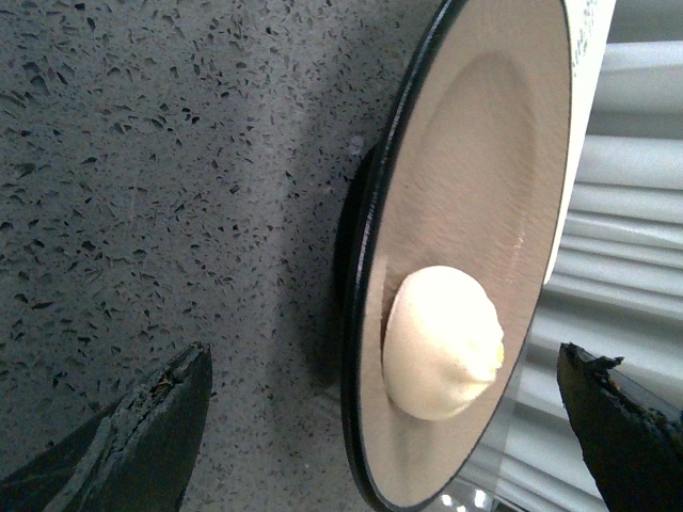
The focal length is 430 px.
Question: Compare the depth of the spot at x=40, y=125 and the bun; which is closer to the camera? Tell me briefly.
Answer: The spot at x=40, y=125, it seems.

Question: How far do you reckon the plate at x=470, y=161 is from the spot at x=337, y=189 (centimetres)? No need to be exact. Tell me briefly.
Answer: Around 8 cm, point to point.

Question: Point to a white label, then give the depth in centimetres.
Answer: I can't find the white label in this picture.

